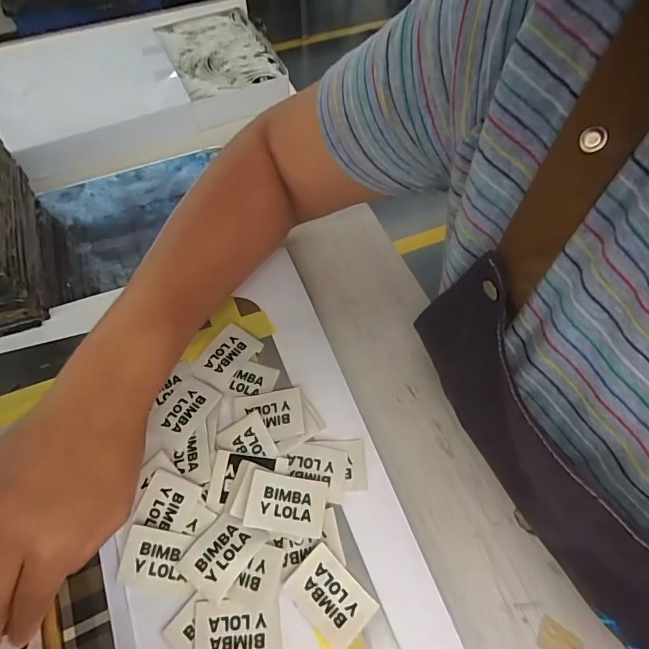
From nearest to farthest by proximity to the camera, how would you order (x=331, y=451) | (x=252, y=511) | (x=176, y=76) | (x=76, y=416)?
(x=76, y=416)
(x=252, y=511)
(x=331, y=451)
(x=176, y=76)

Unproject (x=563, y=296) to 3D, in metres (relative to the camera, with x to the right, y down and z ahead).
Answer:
(0.120, -0.014, 0.218)

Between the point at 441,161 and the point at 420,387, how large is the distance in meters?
0.170

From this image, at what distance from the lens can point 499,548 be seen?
0.285m

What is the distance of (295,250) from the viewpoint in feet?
1.332

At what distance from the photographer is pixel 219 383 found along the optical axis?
318 mm

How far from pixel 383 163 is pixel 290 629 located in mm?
294

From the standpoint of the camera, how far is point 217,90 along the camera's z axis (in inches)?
18.88

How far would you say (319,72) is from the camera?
2.110 meters

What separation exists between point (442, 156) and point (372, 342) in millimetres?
156

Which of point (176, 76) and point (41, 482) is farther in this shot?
point (176, 76)

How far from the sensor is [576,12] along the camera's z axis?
0.609 feet

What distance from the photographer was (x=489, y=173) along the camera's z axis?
0.228 metres

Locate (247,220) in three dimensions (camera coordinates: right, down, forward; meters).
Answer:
(-0.056, -0.075, 0.314)

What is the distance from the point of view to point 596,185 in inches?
7.76

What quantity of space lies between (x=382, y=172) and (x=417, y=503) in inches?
9.03

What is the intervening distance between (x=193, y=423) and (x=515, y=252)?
233mm

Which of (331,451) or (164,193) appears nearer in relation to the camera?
(331,451)

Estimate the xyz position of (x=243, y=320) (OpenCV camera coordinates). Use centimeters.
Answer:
(-6.6, -0.3, 34.9)

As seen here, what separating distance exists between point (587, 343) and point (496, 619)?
18.5cm

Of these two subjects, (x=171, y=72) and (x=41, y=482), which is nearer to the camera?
(x=41, y=482)

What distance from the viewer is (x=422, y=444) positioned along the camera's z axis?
12.64 inches

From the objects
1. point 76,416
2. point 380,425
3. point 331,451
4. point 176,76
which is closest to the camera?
point 76,416
